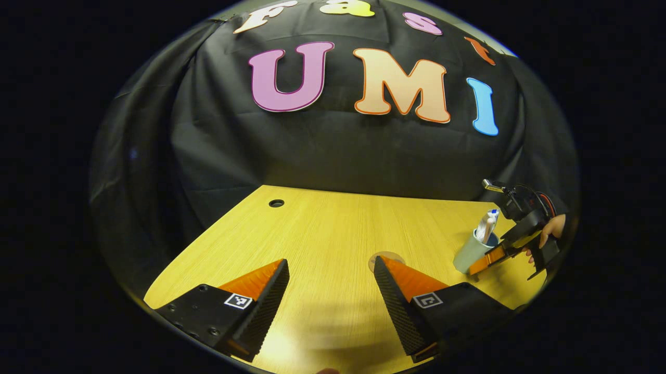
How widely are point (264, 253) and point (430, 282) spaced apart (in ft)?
1.092

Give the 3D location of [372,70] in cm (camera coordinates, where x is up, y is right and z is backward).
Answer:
(42.3, 12.2, -37.8)

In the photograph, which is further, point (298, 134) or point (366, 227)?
point (298, 134)

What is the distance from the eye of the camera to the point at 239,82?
0.398 m

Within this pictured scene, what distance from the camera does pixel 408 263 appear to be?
308 mm

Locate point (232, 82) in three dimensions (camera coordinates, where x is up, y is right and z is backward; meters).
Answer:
(0.442, -0.363, -0.391)

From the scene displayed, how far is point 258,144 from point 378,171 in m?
0.441

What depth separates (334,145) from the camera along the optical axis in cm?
52.8

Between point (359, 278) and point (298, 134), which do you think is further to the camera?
point (298, 134)

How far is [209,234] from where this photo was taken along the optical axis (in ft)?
1.128

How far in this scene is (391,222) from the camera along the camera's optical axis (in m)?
0.465

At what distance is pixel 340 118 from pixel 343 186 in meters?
0.276

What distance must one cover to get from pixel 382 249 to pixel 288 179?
0.436m

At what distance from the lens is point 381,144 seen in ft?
1.674

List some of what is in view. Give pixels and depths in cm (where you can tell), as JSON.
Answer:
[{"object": "desktop", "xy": [322, 223], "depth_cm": 44.8}, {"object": "cup", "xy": [467, 254], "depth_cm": 24.7}, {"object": "coaster", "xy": [372, 263]}]

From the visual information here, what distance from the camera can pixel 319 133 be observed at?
50.9 centimetres

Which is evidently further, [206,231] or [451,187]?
[451,187]

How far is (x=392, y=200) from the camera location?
1.926 ft
